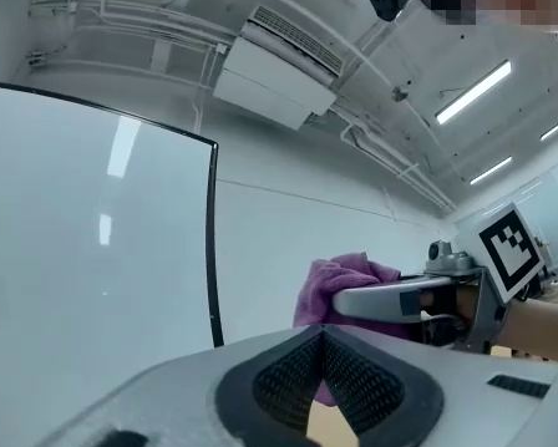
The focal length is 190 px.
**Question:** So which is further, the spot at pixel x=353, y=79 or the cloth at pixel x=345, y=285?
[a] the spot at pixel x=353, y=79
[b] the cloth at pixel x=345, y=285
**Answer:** a

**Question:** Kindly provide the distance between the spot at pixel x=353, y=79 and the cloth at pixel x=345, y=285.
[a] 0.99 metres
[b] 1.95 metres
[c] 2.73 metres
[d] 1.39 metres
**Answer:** c

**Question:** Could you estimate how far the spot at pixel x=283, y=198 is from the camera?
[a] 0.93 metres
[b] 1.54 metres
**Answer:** b

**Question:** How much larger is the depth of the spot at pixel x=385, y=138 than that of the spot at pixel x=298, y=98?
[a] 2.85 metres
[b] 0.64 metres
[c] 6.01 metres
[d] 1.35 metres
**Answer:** b

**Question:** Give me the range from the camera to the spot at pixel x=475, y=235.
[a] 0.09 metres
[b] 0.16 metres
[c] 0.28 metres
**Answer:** a

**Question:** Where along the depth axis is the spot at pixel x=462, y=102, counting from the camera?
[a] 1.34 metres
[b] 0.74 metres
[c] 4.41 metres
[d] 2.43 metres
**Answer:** a

